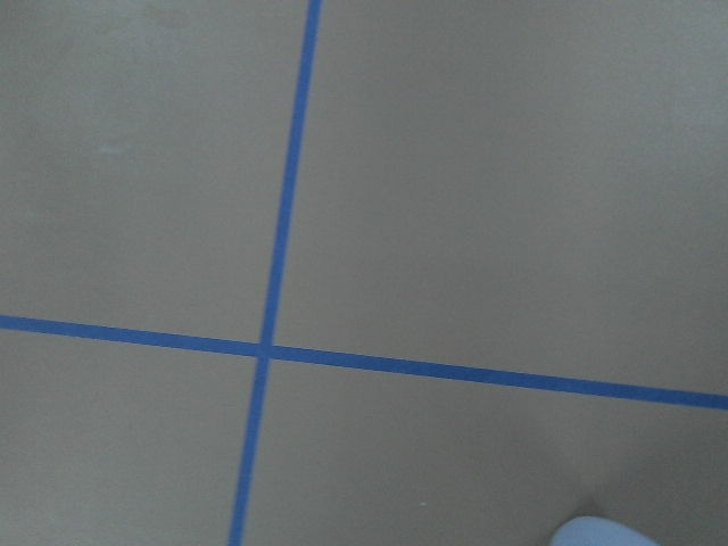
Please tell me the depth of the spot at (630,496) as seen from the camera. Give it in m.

I'd say 0.366 m.

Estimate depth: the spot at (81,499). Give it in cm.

Close to 37.2 cm.

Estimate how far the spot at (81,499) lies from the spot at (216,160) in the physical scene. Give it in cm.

approx 26.1 cm

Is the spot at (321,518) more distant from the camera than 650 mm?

Nope.

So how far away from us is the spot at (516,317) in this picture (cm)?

37.8 cm or so.

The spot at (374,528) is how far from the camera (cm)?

I'd estimate 36.7 cm.

